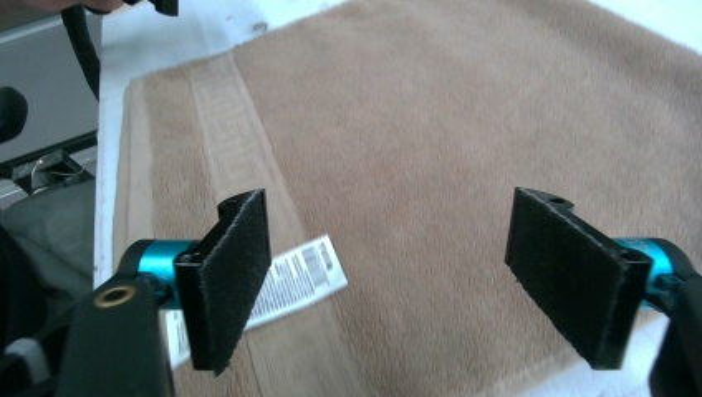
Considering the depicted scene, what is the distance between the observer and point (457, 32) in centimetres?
31.1

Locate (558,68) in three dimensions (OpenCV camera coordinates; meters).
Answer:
(0.151, -0.094, 0.260)

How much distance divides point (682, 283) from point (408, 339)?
116mm

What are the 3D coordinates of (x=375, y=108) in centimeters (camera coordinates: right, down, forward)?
(1.8, -6.5, 25.9)

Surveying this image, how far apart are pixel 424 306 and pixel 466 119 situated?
12.9 centimetres

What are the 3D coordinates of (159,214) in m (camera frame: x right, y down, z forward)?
(-0.124, 0.011, 0.234)

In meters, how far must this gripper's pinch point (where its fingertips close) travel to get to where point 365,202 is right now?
0.10

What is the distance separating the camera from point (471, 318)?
163 millimetres

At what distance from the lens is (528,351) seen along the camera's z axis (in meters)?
0.15

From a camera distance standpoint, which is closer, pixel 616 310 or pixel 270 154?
pixel 616 310

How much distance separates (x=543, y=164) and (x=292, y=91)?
0.636 ft

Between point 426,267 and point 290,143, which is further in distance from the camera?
point 290,143

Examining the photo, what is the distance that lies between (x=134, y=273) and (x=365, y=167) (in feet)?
0.54

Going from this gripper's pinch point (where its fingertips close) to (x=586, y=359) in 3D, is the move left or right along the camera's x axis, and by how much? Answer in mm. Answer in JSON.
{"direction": "right", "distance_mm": 39}

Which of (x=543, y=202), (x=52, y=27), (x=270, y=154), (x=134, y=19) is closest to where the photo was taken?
(x=543, y=202)

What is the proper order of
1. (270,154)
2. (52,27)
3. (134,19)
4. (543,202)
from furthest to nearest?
(52,27)
(134,19)
(270,154)
(543,202)

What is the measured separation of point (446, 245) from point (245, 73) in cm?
24.1

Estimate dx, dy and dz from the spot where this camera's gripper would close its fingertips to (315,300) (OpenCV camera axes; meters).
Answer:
(-0.026, 0.044, 0.067)

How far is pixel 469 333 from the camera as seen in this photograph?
6.31 inches

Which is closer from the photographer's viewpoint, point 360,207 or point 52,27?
point 360,207

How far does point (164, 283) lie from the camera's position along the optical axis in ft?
0.23

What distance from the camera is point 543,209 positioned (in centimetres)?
8.7

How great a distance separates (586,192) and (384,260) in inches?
4.60

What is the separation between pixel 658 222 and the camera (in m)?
0.18

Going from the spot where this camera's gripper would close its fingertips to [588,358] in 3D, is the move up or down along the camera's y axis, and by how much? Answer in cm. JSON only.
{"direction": "down", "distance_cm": 2.6}

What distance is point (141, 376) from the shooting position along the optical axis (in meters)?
0.05

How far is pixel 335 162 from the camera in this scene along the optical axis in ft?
0.77
